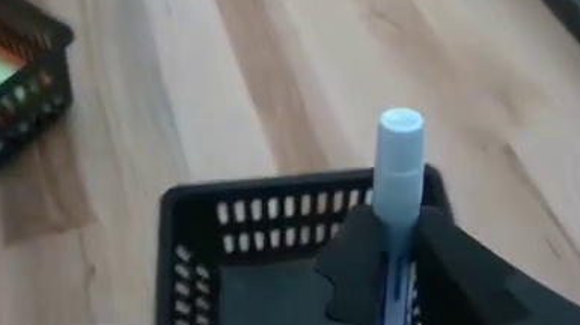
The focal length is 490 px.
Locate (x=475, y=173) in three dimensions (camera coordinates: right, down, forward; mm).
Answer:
(103, 6, 261)

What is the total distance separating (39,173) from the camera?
0.261 meters

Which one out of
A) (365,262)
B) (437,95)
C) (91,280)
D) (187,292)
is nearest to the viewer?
(365,262)

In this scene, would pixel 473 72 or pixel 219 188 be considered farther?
pixel 473 72

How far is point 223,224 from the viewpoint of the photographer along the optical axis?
0.696 feet

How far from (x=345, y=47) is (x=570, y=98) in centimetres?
14.6

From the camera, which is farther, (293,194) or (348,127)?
(348,127)

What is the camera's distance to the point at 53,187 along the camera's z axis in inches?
10.13

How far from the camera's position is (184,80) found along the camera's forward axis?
292 mm

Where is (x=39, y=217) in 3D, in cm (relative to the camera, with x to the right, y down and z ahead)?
(-11.8, 2.6, 24.9)

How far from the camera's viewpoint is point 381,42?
12.18 inches

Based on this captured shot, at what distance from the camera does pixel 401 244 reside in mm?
96

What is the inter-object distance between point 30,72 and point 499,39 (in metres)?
0.273

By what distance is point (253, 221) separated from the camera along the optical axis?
0.212 meters

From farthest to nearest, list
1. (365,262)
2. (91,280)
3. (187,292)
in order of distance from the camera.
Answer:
1. (91,280)
2. (187,292)
3. (365,262)

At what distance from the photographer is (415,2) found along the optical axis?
0.329 m

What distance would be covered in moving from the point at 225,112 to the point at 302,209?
0.304 feet

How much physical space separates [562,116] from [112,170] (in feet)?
0.850

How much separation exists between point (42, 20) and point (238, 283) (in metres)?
0.155

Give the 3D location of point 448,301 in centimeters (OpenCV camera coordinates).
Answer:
(2.4, 2.1, 7.3)

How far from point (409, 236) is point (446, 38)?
25.1 cm

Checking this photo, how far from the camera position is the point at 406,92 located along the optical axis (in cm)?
28.9

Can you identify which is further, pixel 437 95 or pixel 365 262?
pixel 437 95
